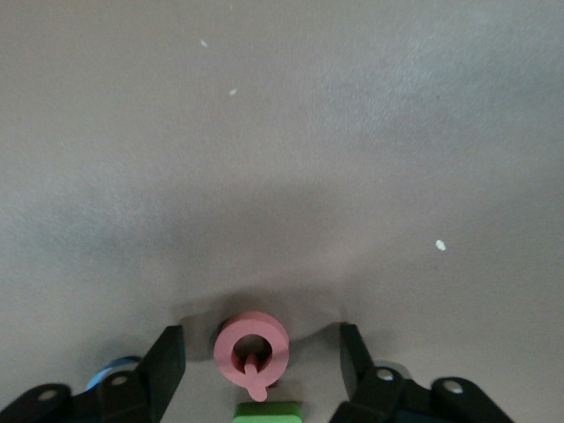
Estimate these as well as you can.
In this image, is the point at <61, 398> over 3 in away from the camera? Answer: Yep
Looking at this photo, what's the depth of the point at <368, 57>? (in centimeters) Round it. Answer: 14 cm
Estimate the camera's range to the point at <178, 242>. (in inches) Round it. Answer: 6 in
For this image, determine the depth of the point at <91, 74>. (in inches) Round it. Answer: 6 in
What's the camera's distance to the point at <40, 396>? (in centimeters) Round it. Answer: 10 cm
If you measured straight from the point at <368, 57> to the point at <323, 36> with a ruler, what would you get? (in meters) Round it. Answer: 0.02 m
